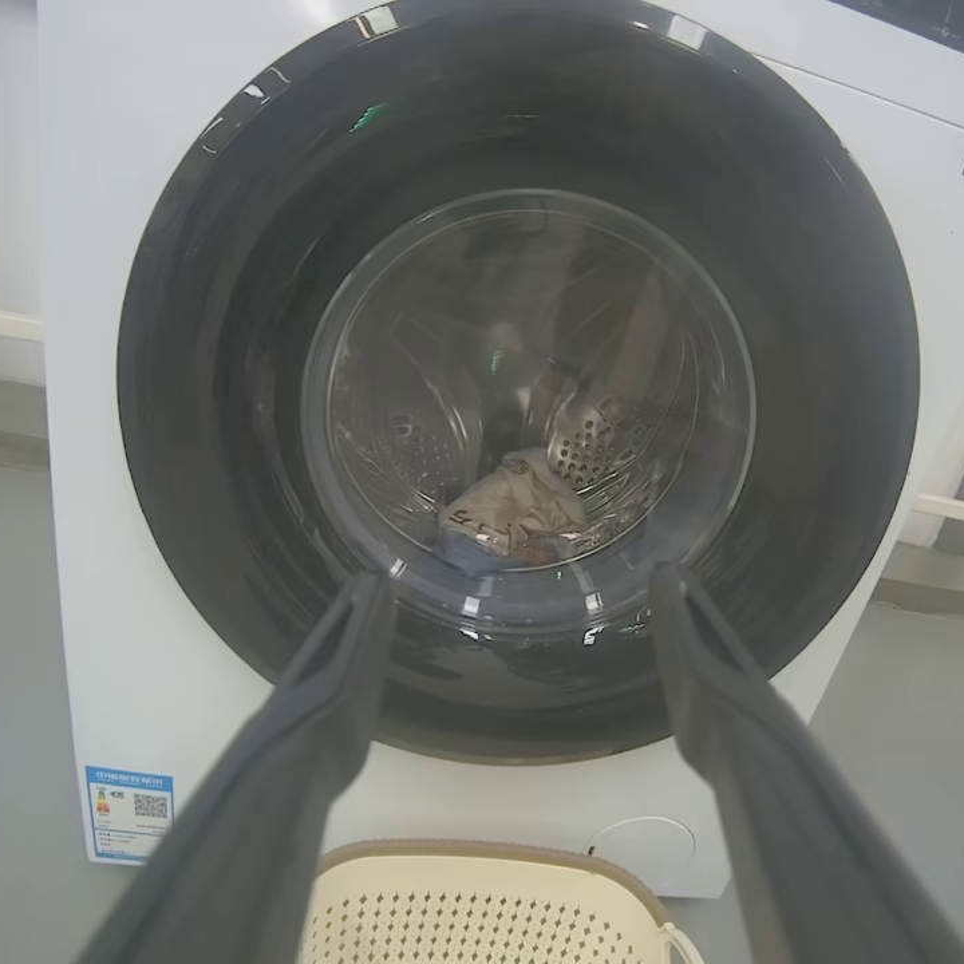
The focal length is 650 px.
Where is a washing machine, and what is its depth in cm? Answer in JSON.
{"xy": [530, 272], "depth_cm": 40.9}
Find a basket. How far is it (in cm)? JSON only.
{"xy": [423, 901], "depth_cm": 52.0}
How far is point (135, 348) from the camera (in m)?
0.356
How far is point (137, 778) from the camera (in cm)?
51.0
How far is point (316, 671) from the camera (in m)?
0.086
